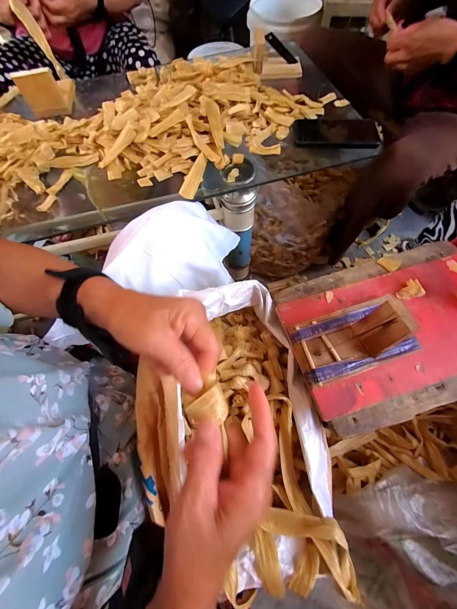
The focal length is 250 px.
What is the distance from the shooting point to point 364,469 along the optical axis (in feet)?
1.825

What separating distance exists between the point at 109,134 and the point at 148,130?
0.082m

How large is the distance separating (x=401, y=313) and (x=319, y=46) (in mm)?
970

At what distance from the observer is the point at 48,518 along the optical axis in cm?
21.7

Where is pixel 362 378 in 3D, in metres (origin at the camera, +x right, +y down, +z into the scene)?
(0.181, 0.099, 0.333)

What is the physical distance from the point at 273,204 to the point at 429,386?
0.627 meters

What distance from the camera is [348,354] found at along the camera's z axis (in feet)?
1.086

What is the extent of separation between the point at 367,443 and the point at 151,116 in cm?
86.0

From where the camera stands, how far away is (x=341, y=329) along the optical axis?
1.122 ft

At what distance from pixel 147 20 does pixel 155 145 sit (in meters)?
1.214

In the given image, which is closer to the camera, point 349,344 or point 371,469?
point 349,344

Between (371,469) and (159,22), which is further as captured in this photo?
(159,22)

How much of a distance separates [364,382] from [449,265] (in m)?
0.249

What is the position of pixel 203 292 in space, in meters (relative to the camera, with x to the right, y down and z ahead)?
(-0.036, -0.018, 0.359)

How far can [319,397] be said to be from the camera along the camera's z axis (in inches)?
12.80

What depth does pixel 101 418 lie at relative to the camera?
1.038 ft

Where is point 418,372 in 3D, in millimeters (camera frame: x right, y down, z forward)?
(256, 91, 334)

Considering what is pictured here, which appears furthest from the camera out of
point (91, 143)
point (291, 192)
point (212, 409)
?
point (291, 192)

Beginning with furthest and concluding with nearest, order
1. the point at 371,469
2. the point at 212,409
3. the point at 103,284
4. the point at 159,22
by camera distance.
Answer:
1. the point at 159,22
2. the point at 371,469
3. the point at 103,284
4. the point at 212,409

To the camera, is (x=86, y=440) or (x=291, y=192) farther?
(x=291, y=192)

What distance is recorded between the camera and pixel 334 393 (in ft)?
1.079

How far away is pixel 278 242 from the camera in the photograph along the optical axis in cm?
77.8

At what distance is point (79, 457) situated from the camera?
258 mm
